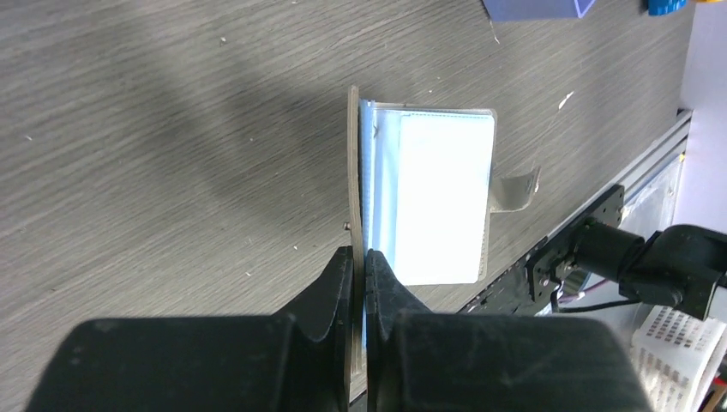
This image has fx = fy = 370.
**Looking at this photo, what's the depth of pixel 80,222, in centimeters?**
17.8 centimeters, roughly.

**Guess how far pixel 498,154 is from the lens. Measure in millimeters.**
Estimated at 341 millimeters.

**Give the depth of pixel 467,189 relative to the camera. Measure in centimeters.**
Around 21.1 centimeters.

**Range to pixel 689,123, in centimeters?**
Roughly 57.7 centimeters.

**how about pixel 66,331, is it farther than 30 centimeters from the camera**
No

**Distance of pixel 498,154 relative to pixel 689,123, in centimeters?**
Close to 46.4 centimeters.

